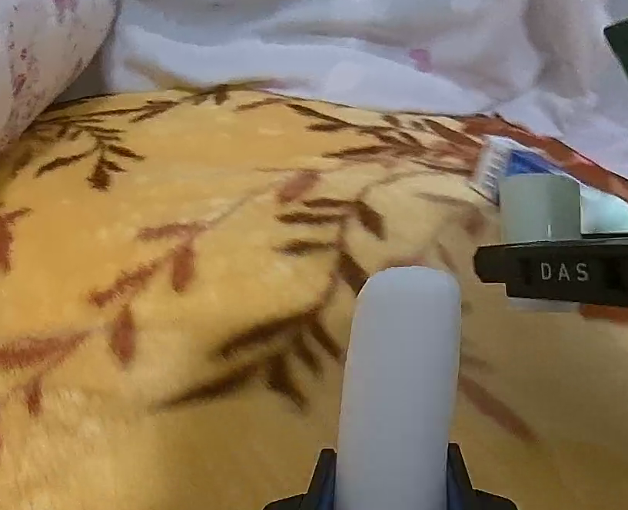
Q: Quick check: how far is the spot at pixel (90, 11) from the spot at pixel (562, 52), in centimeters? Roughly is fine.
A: 55 centimeters.
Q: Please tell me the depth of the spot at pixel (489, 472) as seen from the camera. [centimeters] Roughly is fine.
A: 16 centimeters.
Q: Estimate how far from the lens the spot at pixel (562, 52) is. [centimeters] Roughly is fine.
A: 49 centimeters.
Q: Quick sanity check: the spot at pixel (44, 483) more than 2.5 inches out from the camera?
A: Yes.
